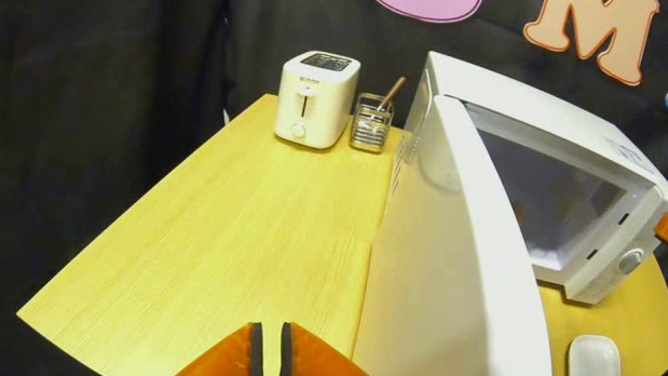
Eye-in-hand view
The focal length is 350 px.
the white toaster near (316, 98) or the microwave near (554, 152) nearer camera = The microwave
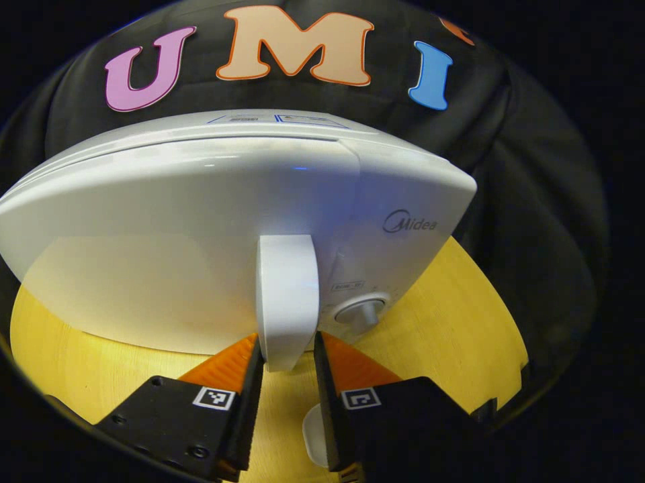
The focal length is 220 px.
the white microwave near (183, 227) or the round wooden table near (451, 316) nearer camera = The white microwave
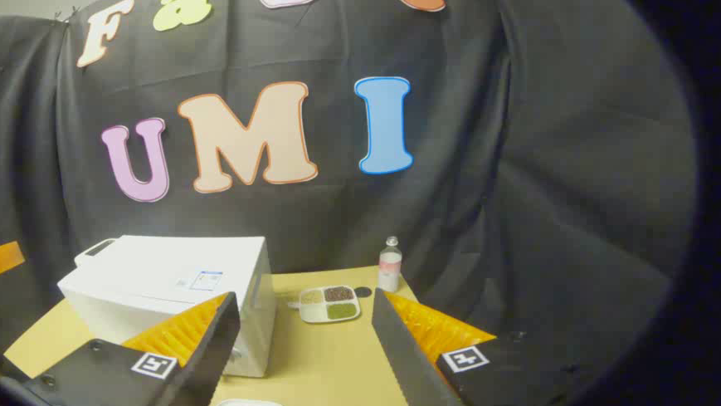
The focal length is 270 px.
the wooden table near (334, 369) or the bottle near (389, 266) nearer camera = The wooden table
